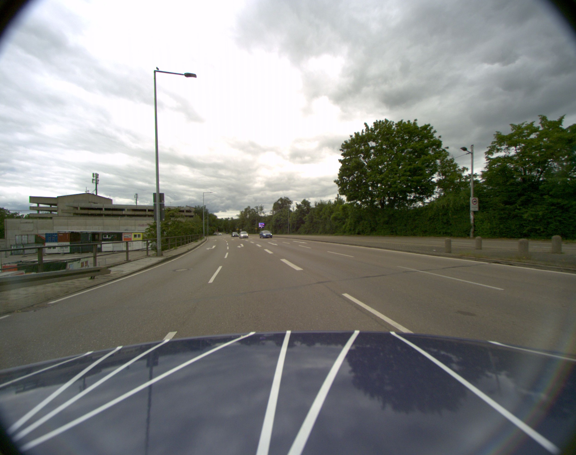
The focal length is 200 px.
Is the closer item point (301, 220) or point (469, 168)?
point (469, 168)

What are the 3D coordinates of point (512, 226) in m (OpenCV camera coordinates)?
(17.74, -0.29, 16.07)

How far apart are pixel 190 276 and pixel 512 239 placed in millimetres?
23248

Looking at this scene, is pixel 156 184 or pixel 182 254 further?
pixel 182 254

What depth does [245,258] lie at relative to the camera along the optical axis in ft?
40.5

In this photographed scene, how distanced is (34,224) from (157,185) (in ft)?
353

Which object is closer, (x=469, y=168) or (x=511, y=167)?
(x=511, y=167)

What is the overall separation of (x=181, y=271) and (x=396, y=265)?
9.08 m

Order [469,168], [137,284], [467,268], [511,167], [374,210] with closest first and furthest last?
[137,284] < [467,268] < [511,167] < [469,168] < [374,210]

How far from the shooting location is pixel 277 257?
12.0 meters

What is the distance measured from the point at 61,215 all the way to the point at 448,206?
11874 centimetres

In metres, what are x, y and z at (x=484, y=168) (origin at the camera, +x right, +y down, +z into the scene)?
(17.70, -5.55, 18.32)

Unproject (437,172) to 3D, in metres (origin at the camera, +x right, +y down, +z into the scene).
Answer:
(16.19, -6.21, 22.02)

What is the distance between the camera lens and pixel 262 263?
33.3ft

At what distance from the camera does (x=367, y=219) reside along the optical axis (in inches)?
1244

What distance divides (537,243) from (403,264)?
13.4m

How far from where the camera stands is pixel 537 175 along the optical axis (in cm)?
1661

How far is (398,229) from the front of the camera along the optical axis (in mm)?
26485

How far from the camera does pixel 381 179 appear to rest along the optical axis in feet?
74.2

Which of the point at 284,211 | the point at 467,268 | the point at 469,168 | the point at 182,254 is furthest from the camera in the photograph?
the point at 284,211

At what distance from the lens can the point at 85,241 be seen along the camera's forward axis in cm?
5866

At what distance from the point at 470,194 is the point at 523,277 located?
17559mm

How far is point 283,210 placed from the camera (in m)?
64.7
